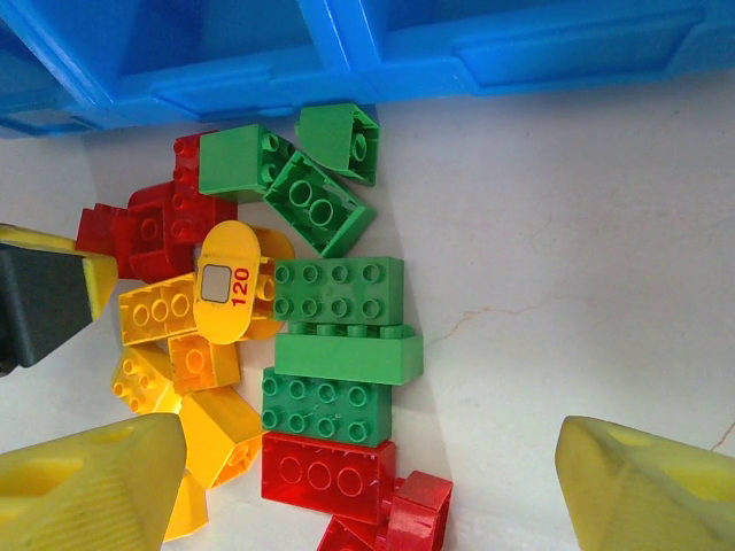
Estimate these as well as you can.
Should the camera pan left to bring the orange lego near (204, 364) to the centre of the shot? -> Yes
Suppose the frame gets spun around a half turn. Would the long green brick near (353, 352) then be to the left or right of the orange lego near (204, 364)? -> Left
